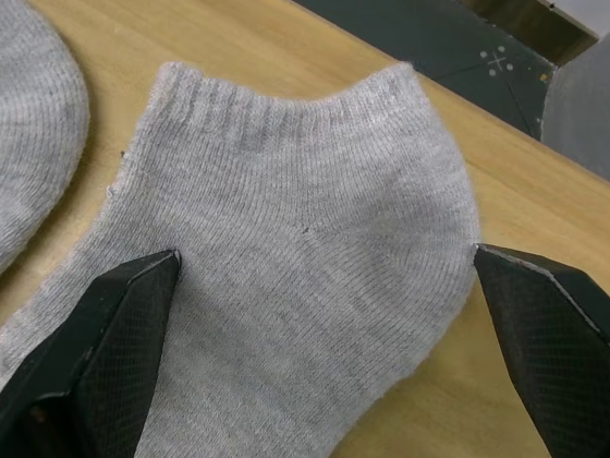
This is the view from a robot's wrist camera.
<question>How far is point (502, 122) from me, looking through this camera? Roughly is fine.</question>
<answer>Around 13 centimeters.</answer>
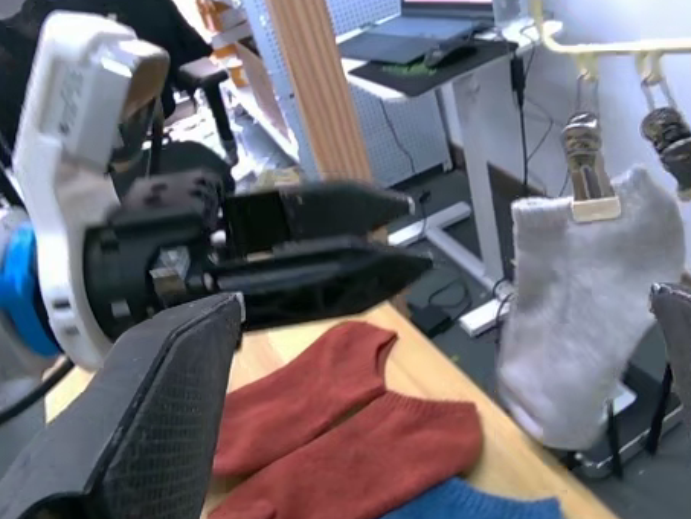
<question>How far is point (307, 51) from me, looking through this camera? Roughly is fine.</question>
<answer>Around 51 centimeters.</answer>
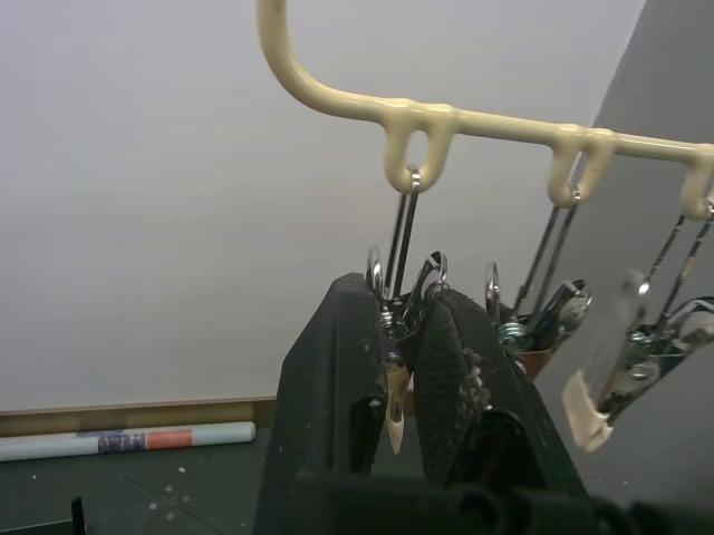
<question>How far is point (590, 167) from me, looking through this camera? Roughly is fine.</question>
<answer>Around 13 centimeters.</answer>
